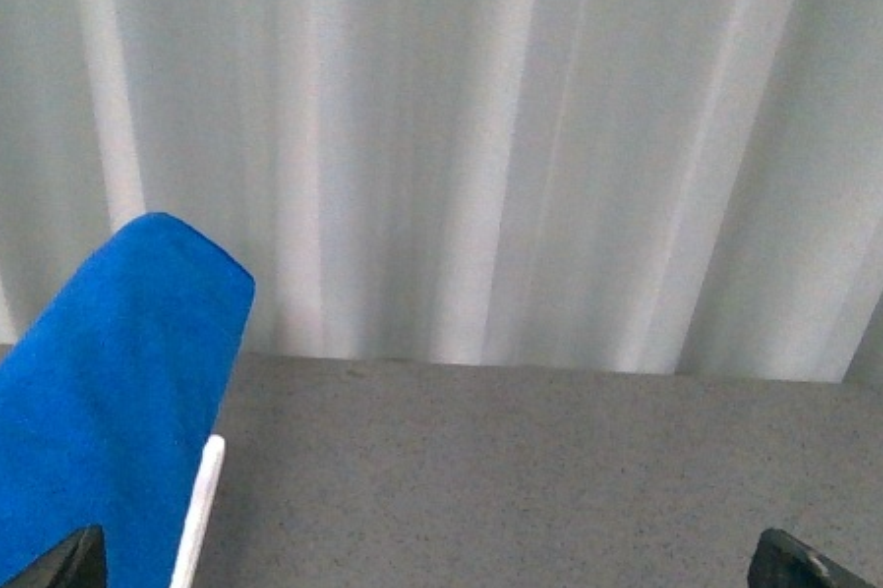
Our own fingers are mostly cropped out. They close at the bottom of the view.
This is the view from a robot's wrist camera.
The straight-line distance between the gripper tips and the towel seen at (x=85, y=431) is 27.1 cm.
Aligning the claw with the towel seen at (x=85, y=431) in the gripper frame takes 12.4 cm to the left and 11.6 cm down.
